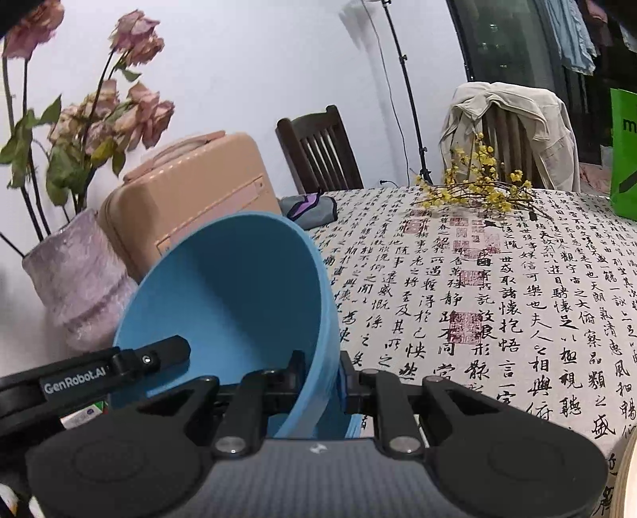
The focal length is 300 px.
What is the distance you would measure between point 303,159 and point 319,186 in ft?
0.394

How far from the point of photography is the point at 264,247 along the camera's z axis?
0.158m

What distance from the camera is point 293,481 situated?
0.046m

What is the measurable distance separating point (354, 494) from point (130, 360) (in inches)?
5.36

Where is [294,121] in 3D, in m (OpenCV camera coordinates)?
(-0.080, -0.544, 0.857)

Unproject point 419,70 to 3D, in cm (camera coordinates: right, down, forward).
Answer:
(57.7, -125.3, 129.3)

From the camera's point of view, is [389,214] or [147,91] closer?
[147,91]

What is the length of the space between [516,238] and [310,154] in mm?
748

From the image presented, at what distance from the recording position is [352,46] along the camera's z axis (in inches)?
50.05

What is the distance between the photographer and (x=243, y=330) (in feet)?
0.614

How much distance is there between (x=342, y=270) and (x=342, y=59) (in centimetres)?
136.2

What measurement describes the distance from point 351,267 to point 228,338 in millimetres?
303

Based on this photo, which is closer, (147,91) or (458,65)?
(147,91)

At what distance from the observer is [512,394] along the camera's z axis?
0.218 metres

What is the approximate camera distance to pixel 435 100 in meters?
1.390

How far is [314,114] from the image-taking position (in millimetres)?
962

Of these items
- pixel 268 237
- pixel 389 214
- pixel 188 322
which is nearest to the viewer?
pixel 268 237

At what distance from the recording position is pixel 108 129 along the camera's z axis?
257mm

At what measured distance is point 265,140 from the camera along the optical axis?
79.6cm

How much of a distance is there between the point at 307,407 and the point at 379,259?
1.294 feet

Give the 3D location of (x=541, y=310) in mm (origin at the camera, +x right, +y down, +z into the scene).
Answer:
(265, 26, 279)

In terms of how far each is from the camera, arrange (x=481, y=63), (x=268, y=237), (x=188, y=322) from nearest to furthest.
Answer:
(x=268, y=237) → (x=188, y=322) → (x=481, y=63)
